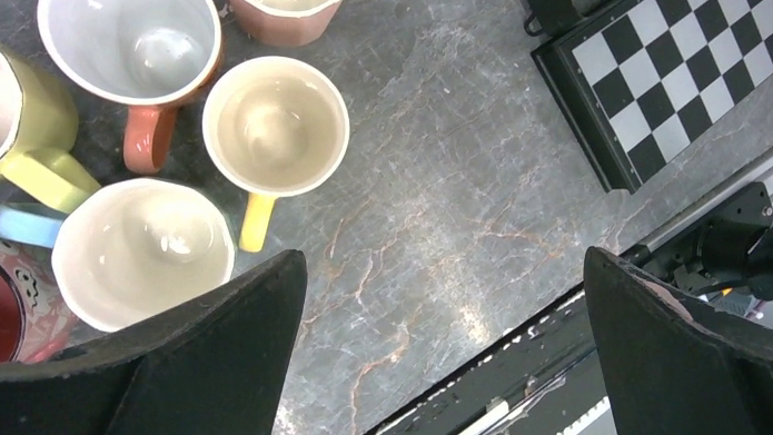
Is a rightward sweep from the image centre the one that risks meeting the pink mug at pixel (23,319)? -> no
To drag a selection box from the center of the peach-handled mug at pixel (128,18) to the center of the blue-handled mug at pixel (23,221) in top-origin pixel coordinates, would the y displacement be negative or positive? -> positive
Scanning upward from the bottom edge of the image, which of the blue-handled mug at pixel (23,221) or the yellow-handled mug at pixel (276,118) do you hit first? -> the blue-handled mug
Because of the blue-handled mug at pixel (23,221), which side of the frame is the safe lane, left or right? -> right
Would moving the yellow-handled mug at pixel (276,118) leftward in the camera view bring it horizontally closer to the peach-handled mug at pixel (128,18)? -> yes
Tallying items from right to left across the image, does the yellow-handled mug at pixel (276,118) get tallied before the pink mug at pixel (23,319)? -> yes
